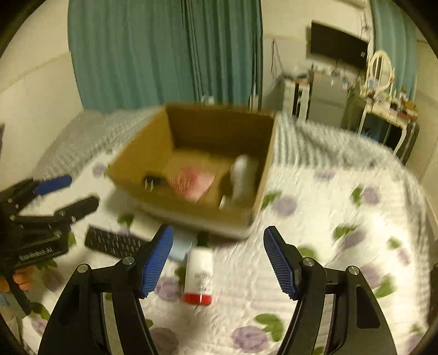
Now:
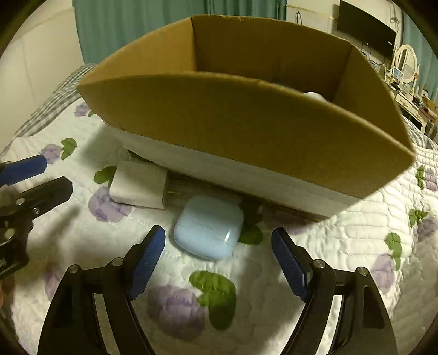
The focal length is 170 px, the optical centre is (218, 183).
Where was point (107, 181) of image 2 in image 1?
[125, 223]
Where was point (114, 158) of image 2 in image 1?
[128, 207]
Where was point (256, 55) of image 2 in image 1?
[211, 134]
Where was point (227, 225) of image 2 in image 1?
[189, 244]
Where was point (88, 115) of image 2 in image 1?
[103, 175]
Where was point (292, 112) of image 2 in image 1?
[192, 206]
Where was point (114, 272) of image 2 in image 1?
on the gripper
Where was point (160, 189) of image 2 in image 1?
[157, 228]
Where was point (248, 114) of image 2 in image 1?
[181, 205]
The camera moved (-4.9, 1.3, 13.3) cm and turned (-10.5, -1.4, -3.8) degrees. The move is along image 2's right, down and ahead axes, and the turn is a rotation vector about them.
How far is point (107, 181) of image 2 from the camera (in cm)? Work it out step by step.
Match in image 1: (125, 223)
Lens distortion: too large to triangulate
Depth by eye ≈ 14.9 cm
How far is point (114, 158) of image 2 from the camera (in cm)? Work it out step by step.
Match in image 1: (128, 207)
Lens distortion: too large to triangulate
Depth by eye ≈ 16.4 cm
